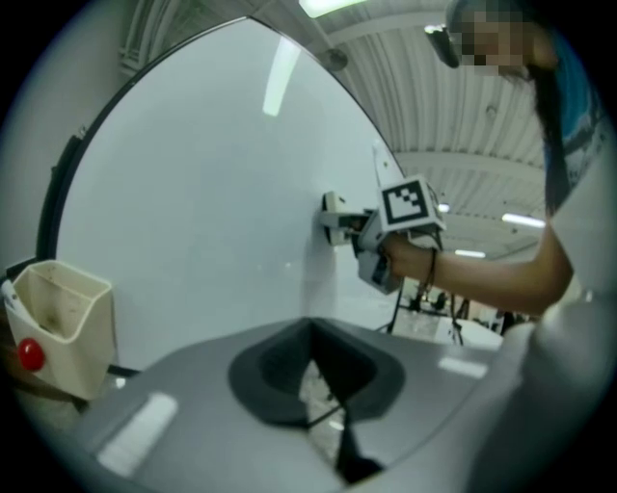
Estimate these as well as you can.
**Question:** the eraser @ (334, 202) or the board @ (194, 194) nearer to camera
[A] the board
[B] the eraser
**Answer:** A

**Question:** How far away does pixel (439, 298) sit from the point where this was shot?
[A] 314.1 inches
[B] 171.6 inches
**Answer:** B

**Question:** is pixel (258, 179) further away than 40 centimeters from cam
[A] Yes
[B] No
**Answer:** B

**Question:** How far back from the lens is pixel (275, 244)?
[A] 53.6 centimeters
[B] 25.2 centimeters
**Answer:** B

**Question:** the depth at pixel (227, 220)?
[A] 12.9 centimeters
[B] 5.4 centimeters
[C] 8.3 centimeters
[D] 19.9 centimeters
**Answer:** D

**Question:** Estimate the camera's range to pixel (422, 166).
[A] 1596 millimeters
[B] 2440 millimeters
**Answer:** A

